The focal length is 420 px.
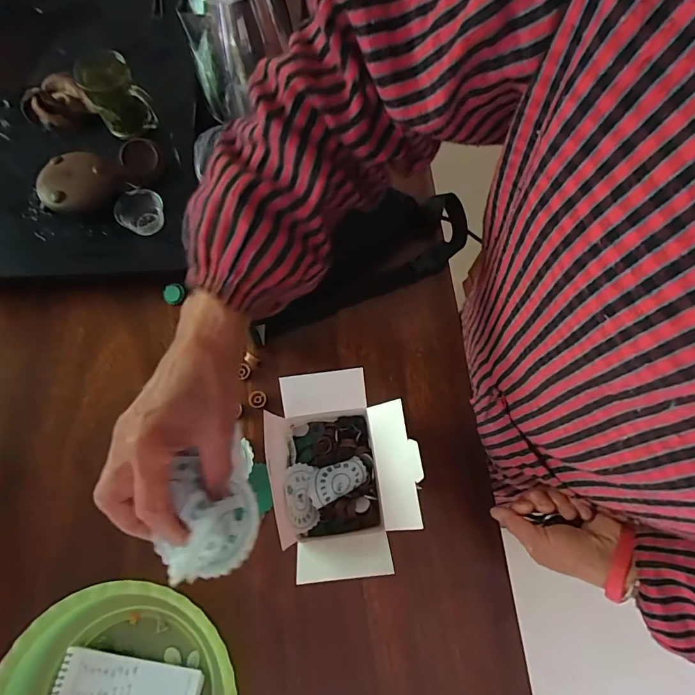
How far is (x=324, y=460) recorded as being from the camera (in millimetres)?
497

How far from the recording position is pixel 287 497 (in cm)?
44.0

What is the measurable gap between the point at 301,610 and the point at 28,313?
0.507 meters

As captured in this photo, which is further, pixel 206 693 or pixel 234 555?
pixel 206 693

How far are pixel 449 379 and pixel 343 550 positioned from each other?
0.850ft

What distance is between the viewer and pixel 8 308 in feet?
1.831

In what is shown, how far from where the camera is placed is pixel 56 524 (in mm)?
480

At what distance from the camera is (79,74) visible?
544mm

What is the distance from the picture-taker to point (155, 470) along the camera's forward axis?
251 millimetres

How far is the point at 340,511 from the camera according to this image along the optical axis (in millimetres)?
478

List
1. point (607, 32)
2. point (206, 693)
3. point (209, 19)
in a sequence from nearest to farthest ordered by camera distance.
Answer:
point (607, 32) → point (206, 693) → point (209, 19)

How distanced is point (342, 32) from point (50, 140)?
538 millimetres

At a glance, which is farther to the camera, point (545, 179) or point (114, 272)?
point (114, 272)

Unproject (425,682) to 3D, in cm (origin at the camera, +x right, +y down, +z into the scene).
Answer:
(8.4, 35.8, 45.4)

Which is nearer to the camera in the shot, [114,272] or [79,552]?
[79,552]

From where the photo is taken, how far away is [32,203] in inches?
22.27

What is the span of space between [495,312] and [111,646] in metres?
0.516

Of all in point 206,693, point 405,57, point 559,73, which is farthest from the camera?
point 206,693

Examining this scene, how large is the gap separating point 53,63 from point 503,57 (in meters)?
0.716

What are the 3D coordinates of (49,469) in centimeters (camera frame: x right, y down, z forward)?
(-34.5, 14.2, 49.1)

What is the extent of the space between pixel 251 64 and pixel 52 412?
53.3 cm

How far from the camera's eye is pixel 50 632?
0.423 metres

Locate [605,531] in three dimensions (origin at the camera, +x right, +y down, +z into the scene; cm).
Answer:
(23.0, 16.4, 37.9)
